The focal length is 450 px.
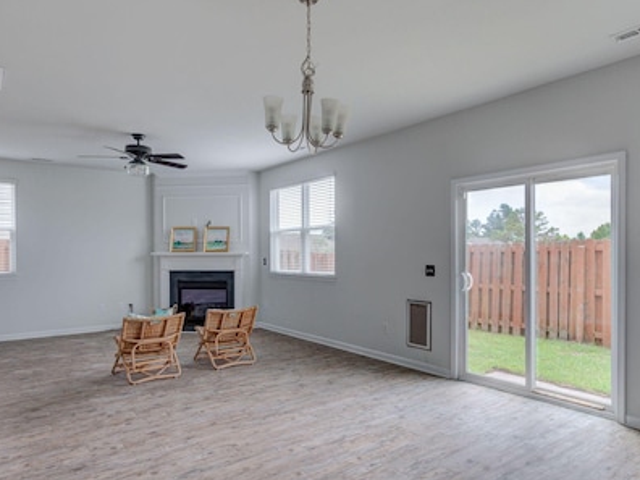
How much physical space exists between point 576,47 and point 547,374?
2.67m

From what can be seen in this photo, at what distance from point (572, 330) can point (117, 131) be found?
17.4 ft

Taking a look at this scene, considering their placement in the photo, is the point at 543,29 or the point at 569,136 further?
the point at 569,136

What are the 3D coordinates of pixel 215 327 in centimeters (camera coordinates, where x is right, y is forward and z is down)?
(-121, 526, 103)

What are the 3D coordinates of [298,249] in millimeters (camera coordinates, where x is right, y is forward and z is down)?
(-330, 7192, 171)

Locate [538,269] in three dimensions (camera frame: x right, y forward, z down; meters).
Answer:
(1.98, 3.91, 0.27)

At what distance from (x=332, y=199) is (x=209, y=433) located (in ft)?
12.8

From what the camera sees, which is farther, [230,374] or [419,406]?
[230,374]

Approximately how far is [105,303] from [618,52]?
7.82 m

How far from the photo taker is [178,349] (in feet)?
20.3

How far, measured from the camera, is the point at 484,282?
4.34m

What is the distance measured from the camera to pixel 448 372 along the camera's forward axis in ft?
15.1

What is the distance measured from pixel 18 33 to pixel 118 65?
2.16 ft

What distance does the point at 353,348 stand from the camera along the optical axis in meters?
5.89

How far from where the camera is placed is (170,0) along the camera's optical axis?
271cm

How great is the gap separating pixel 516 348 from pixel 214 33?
142 inches

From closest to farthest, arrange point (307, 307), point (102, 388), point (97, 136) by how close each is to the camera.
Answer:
point (102, 388)
point (97, 136)
point (307, 307)

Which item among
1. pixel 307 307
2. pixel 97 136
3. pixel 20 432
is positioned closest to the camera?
pixel 20 432

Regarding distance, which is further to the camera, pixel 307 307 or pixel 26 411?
pixel 307 307

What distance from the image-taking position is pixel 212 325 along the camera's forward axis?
17.2ft

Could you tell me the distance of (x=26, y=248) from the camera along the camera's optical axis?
7.17 m

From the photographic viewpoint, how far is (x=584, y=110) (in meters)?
3.57

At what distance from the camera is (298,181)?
277 inches
